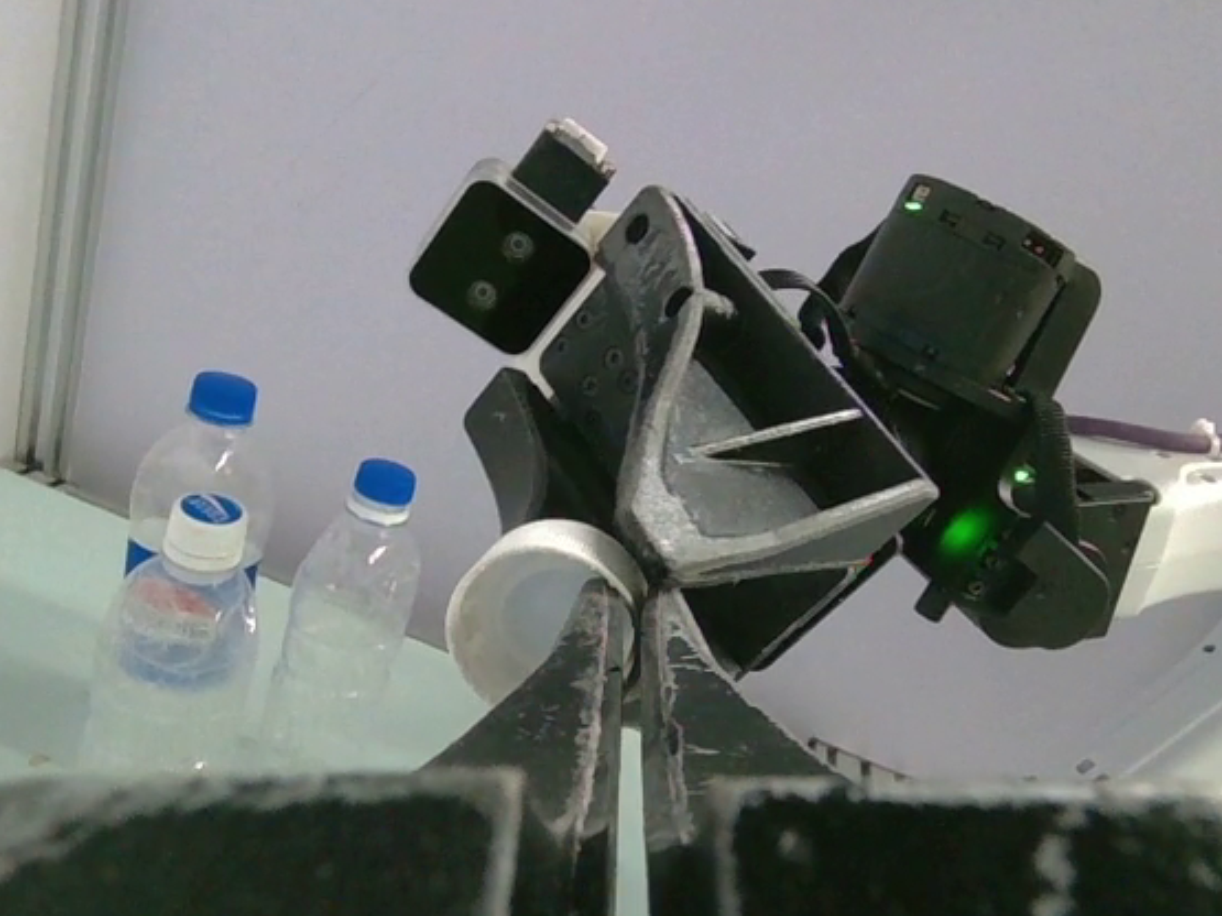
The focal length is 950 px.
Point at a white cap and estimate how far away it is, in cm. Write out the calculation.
Pixel: (208, 529)
Opposite edges: (168, 525), (244, 540)
Size in the image = √((244 - 168)² + (540 - 525)²) = 77 px
Physical size ≈ 3.0 cm
Distance from the camera = focal length · physical size / size in the image = 950 · 3.0 / 77 = 37.0 cm
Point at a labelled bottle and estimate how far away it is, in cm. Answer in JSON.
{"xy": [175, 657], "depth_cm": 42.1}
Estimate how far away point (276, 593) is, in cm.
74.4
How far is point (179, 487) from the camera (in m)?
0.460
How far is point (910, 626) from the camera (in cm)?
75.3
